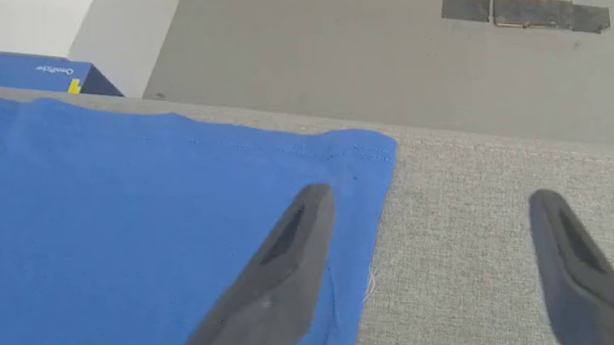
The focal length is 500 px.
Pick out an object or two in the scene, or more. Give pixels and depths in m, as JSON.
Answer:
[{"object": "shirt", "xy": [21, 246], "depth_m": 0.271}]

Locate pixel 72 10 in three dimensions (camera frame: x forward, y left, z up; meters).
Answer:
(0.628, 0.266, 0.189)

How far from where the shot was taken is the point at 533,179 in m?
0.247

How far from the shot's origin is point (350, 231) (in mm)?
245

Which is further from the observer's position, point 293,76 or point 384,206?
point 293,76

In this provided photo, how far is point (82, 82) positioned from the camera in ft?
1.948

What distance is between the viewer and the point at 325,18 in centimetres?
74.5

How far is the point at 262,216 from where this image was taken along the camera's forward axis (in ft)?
0.843

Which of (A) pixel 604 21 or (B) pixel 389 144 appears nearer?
(B) pixel 389 144

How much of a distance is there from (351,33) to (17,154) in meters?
0.519

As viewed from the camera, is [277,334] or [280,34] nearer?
[277,334]

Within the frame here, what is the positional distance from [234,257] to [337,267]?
0.050m

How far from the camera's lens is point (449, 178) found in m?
0.254

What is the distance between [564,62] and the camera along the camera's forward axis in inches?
25.21

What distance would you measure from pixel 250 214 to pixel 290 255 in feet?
0.556

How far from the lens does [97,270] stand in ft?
0.846

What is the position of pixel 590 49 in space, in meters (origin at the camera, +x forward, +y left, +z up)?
(0.640, -0.404, 0.177)

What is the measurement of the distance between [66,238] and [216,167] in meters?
0.077
